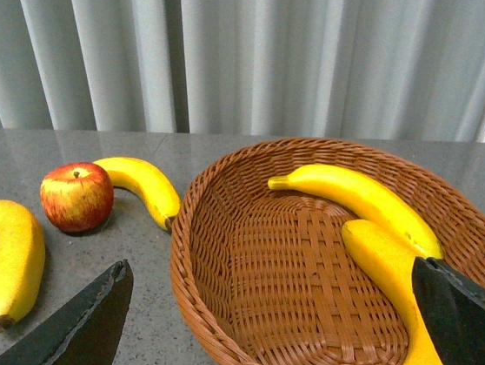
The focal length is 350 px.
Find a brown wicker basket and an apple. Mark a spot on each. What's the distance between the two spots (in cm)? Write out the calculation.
Brown wicker basket: at (274, 299), depth: about 28.3 cm
Apple: at (75, 190), depth: about 34.4 cm
Offset across the image: about 21.1 cm
Depth offset = 34.4 - 28.3 = 6.1 cm
Total distance = sqrt(offset across the image^2 + depth offset^2) = sqrt(21.1^2 + 6.1^2) = 22.0 cm
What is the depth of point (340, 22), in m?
0.542
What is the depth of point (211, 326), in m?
0.193
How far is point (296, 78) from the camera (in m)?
0.620
